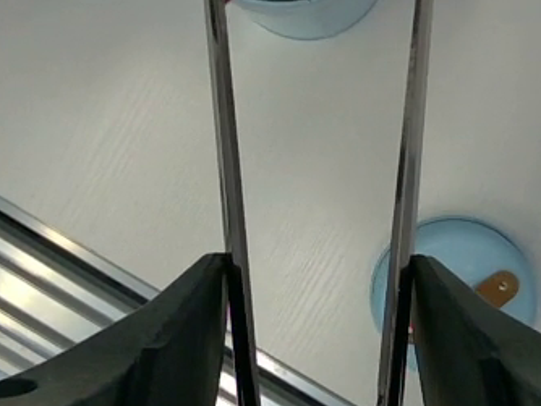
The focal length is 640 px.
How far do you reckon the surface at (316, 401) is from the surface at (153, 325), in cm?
37.5 centimeters

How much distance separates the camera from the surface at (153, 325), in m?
0.102 meters

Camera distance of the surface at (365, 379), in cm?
44.3 centimeters

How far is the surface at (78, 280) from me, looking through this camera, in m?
0.461 meters

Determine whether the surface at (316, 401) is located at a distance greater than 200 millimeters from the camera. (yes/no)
yes

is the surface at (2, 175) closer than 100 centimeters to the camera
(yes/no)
yes

